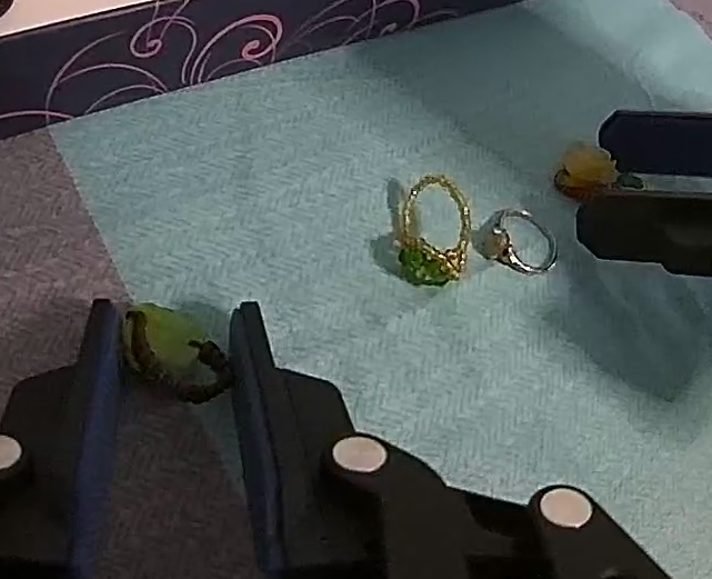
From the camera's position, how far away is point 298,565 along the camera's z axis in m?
0.07

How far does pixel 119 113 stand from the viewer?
15.0cm

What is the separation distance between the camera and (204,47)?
149 mm

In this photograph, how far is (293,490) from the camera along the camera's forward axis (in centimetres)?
8.2

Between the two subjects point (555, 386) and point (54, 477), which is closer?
point (54, 477)

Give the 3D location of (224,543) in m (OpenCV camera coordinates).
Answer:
(-0.021, 0.046, 0.114)

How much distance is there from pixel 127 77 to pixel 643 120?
0.14 meters

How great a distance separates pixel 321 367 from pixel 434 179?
0.05 meters

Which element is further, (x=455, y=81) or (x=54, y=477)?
(x=455, y=81)

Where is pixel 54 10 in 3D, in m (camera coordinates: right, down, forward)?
(-0.079, -0.074, 0.158)

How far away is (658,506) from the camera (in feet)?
0.47

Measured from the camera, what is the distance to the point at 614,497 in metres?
0.14

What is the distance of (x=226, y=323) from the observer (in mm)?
134

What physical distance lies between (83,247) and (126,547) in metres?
0.06

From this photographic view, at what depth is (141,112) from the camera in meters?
0.15

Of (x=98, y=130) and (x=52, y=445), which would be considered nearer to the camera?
(x=52, y=445)

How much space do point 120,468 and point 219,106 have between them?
0.09 m

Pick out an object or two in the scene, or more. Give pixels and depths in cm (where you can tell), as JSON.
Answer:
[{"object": "green stone ring", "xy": [168, 348]}, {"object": "silver ring", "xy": [520, 239]}, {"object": "navy tray", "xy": [123, 92], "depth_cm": 14.7}]
